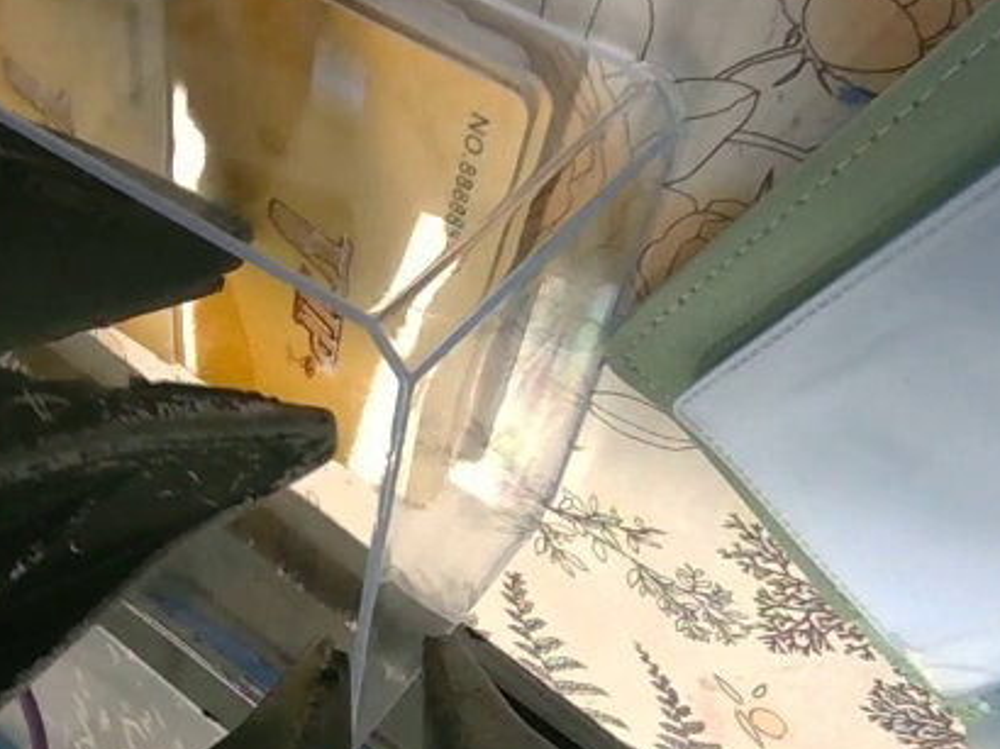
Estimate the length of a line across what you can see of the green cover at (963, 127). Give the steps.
Actual size ≈ 1.3 cm
Opposite edges: (920, 67), (991, 166)
Apparent size = sqrt((991 - 920)^2 + (166 - 67)^2) = 122 px
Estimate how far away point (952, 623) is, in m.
0.16
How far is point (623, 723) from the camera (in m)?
0.23
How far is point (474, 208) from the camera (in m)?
0.14
